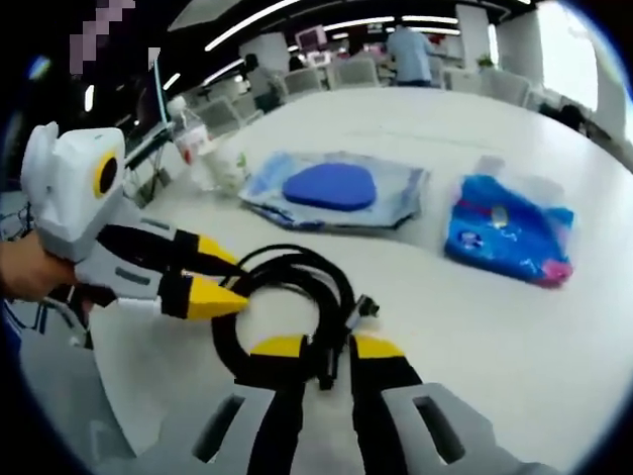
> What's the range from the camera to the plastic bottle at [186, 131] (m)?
Roughly 0.260 metres.
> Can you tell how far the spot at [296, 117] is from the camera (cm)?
Estimated at 55.5 centimetres.
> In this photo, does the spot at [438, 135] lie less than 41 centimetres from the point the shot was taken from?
yes
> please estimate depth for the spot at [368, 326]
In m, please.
Roughly 0.128 metres from the viewpoint.
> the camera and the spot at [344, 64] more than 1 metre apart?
yes
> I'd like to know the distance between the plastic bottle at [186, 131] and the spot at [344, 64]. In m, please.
Somewhere around 2.344 metres.
